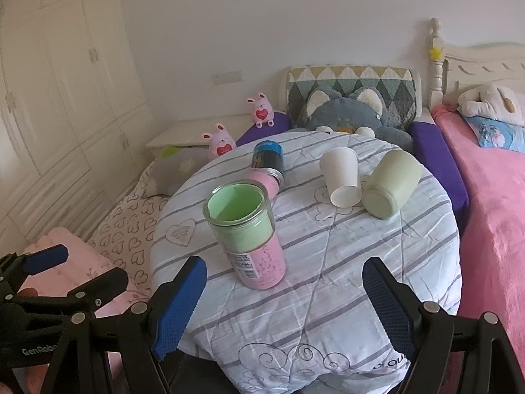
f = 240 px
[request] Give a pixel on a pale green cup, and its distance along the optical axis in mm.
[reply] (391,183), 322mm
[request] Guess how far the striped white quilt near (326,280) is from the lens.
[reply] about 282mm
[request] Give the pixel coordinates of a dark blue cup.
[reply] (268,154)
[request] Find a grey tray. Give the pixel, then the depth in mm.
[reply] I don't see a grey tray.
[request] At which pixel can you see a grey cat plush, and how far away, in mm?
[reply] (349,116), 975mm
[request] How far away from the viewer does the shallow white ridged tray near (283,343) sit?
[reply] I don't see a shallow white ridged tray.
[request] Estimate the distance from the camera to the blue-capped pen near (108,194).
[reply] The camera can't see the blue-capped pen from here.
